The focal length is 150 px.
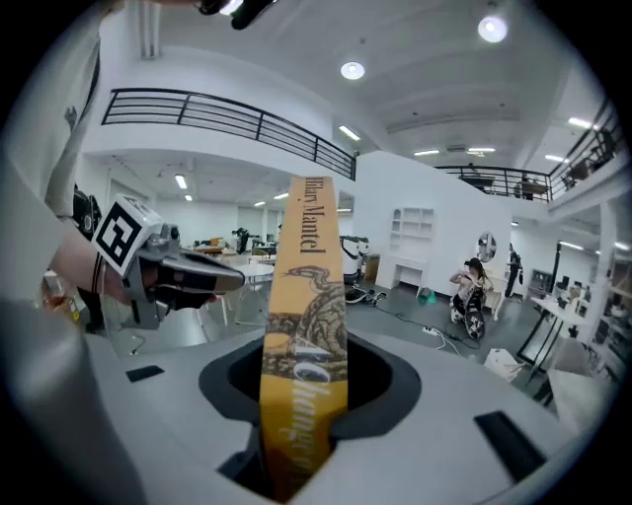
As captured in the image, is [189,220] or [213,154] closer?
[213,154]

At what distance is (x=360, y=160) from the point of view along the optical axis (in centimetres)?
392.8

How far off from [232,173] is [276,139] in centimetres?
138.2

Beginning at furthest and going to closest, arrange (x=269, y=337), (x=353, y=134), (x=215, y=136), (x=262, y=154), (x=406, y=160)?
(x=353, y=134) → (x=406, y=160) → (x=262, y=154) → (x=215, y=136) → (x=269, y=337)

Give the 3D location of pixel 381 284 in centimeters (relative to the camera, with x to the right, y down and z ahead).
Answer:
(160.4, 69.2, 324.4)

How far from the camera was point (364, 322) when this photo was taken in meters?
1.825

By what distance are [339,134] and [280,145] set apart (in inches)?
133.82

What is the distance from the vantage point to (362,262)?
3535 millimetres

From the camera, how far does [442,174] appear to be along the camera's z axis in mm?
2381

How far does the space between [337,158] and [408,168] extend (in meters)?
2.032

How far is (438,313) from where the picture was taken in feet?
6.549

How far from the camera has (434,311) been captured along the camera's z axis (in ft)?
6.835

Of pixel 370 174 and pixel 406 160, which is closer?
pixel 406 160

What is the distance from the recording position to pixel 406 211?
3.048 meters

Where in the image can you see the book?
(304, 375)

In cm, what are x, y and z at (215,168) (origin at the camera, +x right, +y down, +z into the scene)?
(-223.1, -200.6, 280.8)

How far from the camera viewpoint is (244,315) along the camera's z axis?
173.4 cm

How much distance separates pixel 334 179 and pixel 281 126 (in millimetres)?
1783
